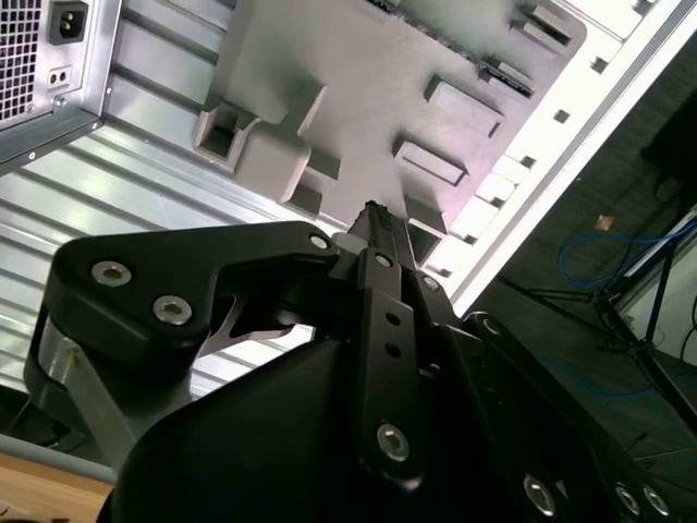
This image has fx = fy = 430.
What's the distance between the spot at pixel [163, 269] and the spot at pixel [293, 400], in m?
0.035 m
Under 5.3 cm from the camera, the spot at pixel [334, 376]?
No
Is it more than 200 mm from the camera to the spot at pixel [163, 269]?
No
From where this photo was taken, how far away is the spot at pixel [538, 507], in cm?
6.4 cm
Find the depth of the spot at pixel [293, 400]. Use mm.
73 mm
